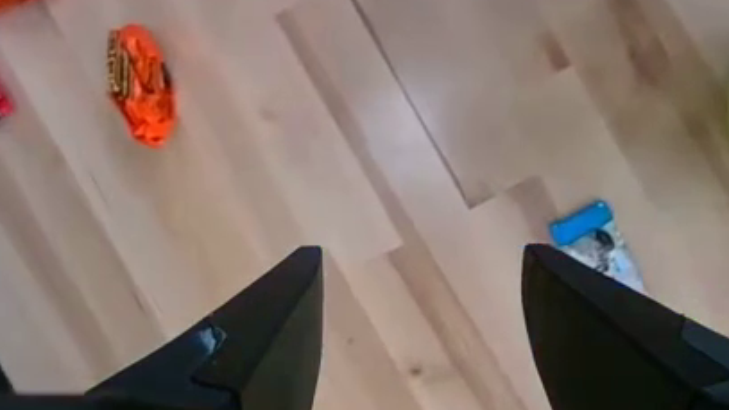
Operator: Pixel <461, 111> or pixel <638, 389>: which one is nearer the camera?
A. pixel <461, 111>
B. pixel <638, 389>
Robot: B. pixel <638, 389>
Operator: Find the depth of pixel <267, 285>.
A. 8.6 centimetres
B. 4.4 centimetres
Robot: A. 8.6 centimetres
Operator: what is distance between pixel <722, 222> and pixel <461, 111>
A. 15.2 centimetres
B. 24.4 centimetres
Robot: A. 15.2 centimetres
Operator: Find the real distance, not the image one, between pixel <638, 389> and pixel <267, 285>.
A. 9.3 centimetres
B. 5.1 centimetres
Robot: B. 5.1 centimetres
